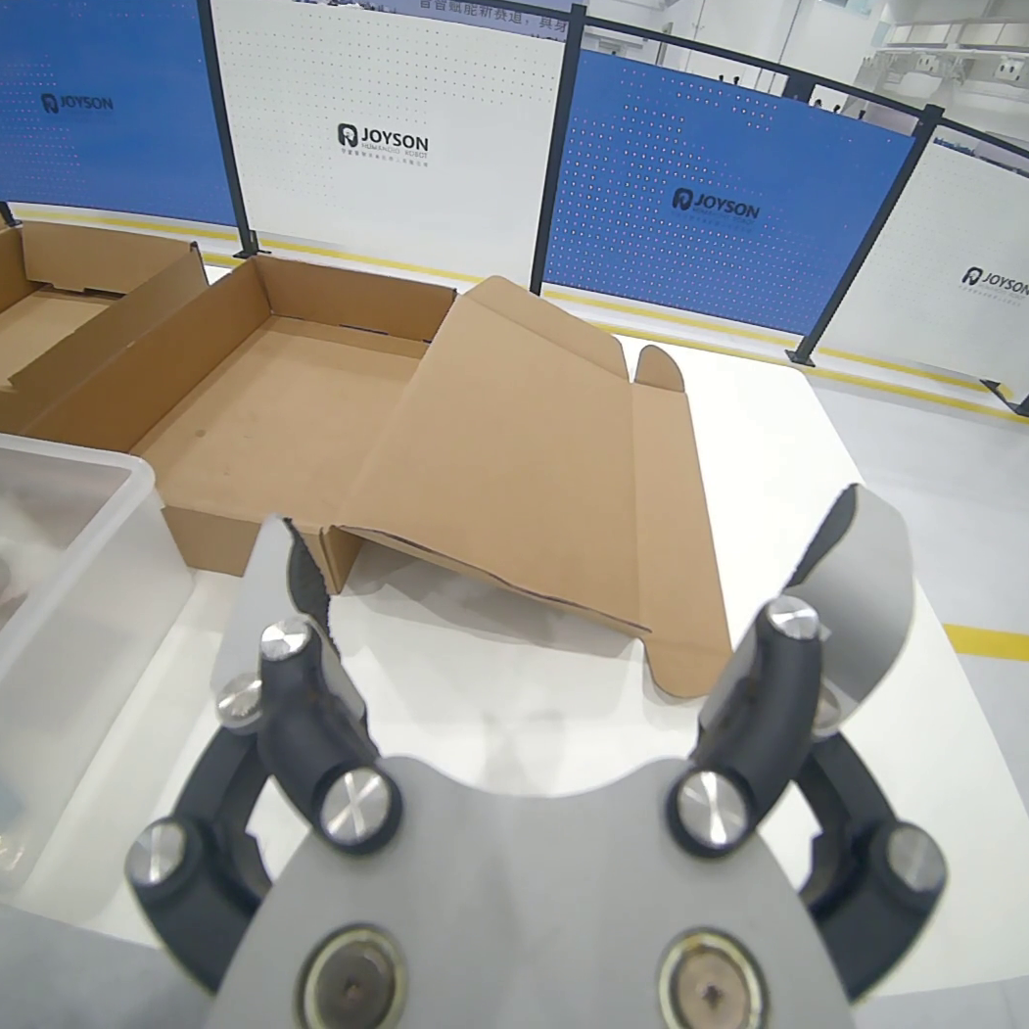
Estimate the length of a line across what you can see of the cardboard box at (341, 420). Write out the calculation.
Real size ≈ 48.1 cm
Endpoints: (110, 359), (707, 518)
Apparent size = √((707 − 110)² + (518 − 359)²) = 618 px
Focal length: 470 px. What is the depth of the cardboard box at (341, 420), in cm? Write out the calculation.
Depth = focal length × real size / apparent size = 470 × 48.1 / 618 = 36.6 cm
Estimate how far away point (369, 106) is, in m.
1.893
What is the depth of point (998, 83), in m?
2.127
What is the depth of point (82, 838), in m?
0.194
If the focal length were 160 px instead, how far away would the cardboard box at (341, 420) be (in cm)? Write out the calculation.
Depth = focal length × real size / apparent size = 160 × 48.1 / 618 = 12.5 cm
